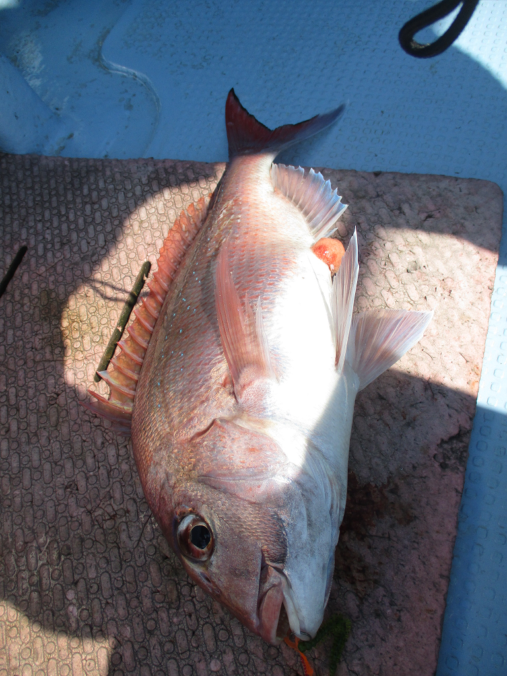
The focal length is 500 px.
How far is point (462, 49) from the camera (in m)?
0.488
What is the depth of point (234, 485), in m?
0.249
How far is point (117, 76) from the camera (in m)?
0.591
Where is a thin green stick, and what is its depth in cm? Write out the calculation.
Position in the image: (123, 318)
Endpoints: (96, 382), (148, 261)
Apparent size = √((148 - 96)² + (382 - 261)²) = 132 px
Actual size ≈ 11.5 cm
Depth = focal length × actual size / apparent size = 500 × 11.5 / 132 = 43.6 cm
